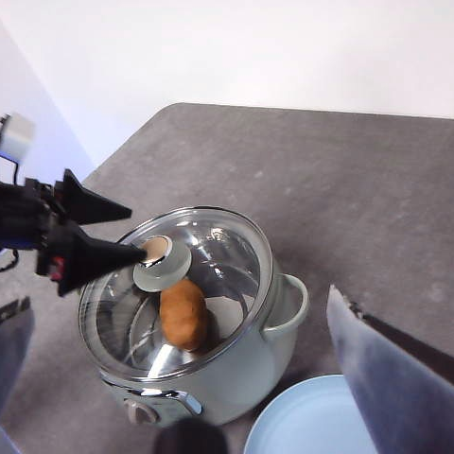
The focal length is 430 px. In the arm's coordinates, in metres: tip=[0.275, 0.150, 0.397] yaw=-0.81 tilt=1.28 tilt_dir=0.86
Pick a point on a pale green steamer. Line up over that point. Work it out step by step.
Pale green steamer: at (243, 374)
Going straight down, the gripper lands: below the picture
Offset right in the picture ~ -0.027 m
Offset up in the picture ~ 0.154 m
Picture right, in the arm's axes = (cos(yaw), sin(yaw)) = (cos(-0.81), sin(-0.81)) = (0.689, -0.724)
Picture up, in the arm's axes = (-sin(yaw), cos(yaw)) = (0.724, 0.689)
Move = offset right * picture right + offset up * picture up = -0.027 * (0.689, -0.724) + 0.154 * (0.724, 0.689) = (0.093, 0.126) m
Goal = tip + move = (0.275, 0.150) + (0.093, 0.126) = (0.368, 0.276) m
Length of the move = sqrt(0.093**2 + 0.126**2) = 0.157 m
Already lined up (within 0.02 m)? 0.157 >= 0.02, so no
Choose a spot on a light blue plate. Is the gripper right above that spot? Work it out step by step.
Light blue plate: at (300, 420)
Going straight down, the gripper lands: below the picture
Offset right in the picture ~ 0.016 m
Offset up in the picture ~ 0.138 m
Picture right, in the arm's axes = (cos(yaw), sin(yaw)) = (cos(-0.81), sin(-0.81)) = (0.689, -0.724)
Picture up, in the arm's axes = (-sin(yaw), cos(yaw)) = (0.724, 0.689)
Move = offset right * picture right + offset up * picture up = 0.016 * (0.689, -0.724) + 0.138 * (0.724, 0.689) = (0.111, 0.083) m
Goal = tip + move = (0.275, 0.150) + (0.111, 0.083) = (0.386, 0.233) m
Length of the move = sqrt(0.111**2 + 0.083**2) = 0.139 m
Lined up (within 0.02 m)? 0.139 >= 0.02, so no
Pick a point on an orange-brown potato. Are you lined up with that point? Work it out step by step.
Orange-brown potato: at (183, 317)
Going straight down, the gripper lands: below the picture
Offset right in the picture ~ -0.086 m
Offset up in the picture ~ 0.228 m
Picture right, in the arm's axes = (cos(yaw), sin(yaw)) = (cos(-0.81), sin(-0.81)) = (0.689, -0.724)
Picture up, in the arm's axes = (-sin(yaw), cos(yaw)) = (0.724, 0.689)
Move = offset right * picture right + offset up * picture up = -0.086 * (0.689, -0.724) + 0.228 * (0.724, 0.689) = (0.106, 0.219) m
Goal = tip + move = (0.275, 0.150) + (0.106, 0.219) = (0.381, 0.369) m
Length of the move = sqrt(0.106**2 + 0.219**2) = 0.243 m
Lined up (within 0.02 m)? 0.243 >= 0.02, so no
